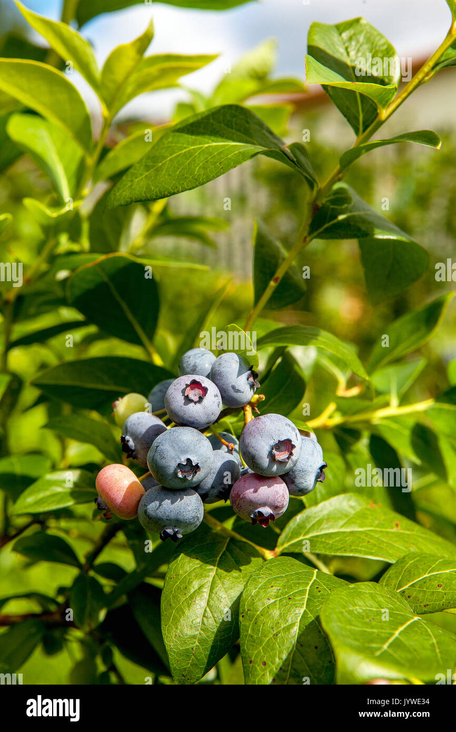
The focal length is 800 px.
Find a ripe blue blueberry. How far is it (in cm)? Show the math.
Pixel: (170, 512)
Edge pixels: (138, 511), (204, 513)
Size in pixels = √((204 - 138)² + (513 - 511)²) = 66 px
True size ≈ 1.5 cm
Depth = focal length × true size / size in pixels = 800 × 1.5 / 66 = 18.2 cm
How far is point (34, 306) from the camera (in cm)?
26.8
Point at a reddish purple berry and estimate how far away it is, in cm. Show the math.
Pixel: (259, 497)
Edge pixels: (230, 495), (287, 501)
Size in pixels = √((287 - 230)² + (501 - 495)²) = 57 px
True size ≈ 1.3 cm
Depth = focal length × true size / size in pixels = 800 × 1.3 / 57 = 18.2 cm
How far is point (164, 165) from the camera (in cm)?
19.4
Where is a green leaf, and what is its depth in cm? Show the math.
Pixel: (200, 154)
Edge pixels: (108, 198), (270, 129)
Size in pixels = √((270 - 108)² + (198 - 129)²) = 176 px
True size ≈ 4.3 cm
Depth = focal length × true size / size in pixels = 800 × 4.3 / 176 = 19.5 cm
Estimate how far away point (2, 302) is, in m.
0.268
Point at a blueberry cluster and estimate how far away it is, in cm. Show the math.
Pixel: (204, 454)
Edge pixels: (98, 474), (313, 436)
Size in pixels = √((313 - 98)² + (474 - 436)²) = 218 px
True size ≈ 4.9 cm
Depth = focal length × true size / size in pixels = 800 × 4.9 / 218 = 18.0 cm
